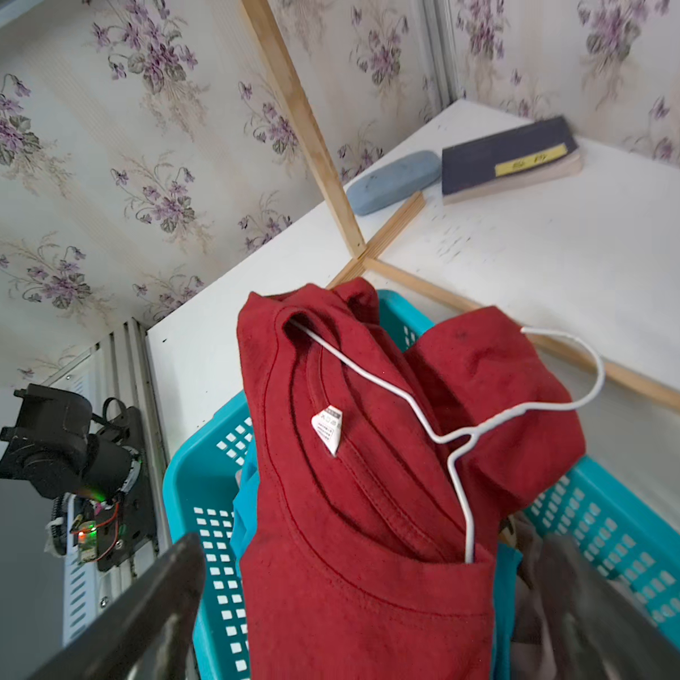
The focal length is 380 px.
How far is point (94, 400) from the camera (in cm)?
60.5
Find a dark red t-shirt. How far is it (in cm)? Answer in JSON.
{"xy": [367, 600], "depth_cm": 16.9}
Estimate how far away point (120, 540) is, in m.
0.425
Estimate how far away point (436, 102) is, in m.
0.777
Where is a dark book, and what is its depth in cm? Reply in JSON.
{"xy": [529, 154], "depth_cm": 55.1}
